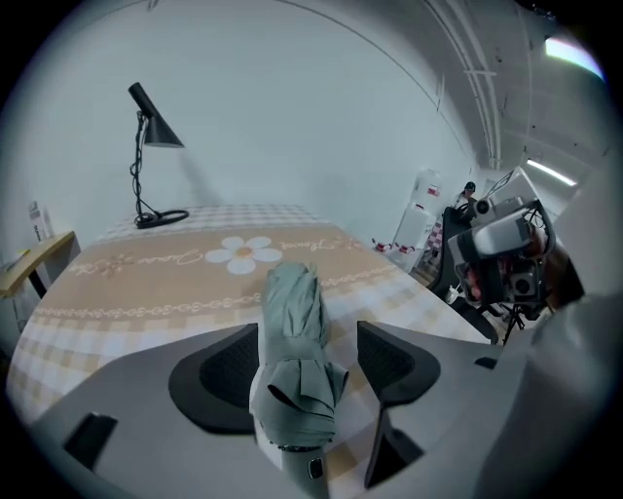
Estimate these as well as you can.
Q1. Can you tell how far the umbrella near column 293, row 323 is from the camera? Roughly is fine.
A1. Roughly 12 cm.

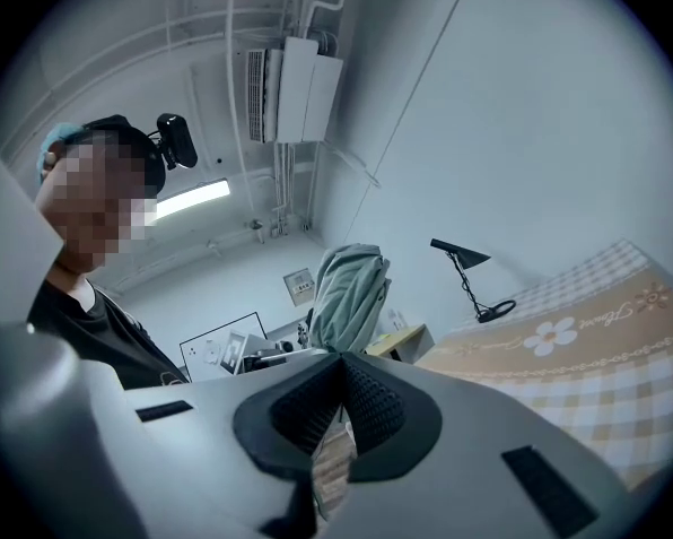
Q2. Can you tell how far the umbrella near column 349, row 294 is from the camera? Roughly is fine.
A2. Roughly 17 cm.

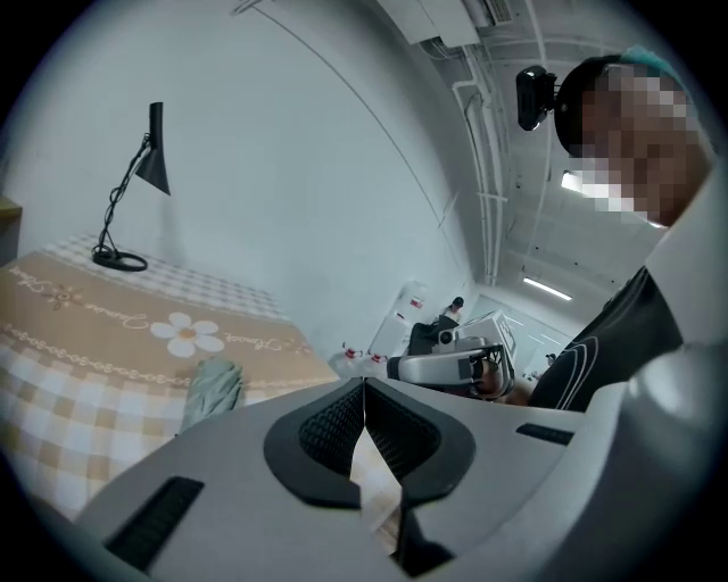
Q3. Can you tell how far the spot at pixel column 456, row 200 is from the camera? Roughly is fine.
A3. Roughly 192 cm.

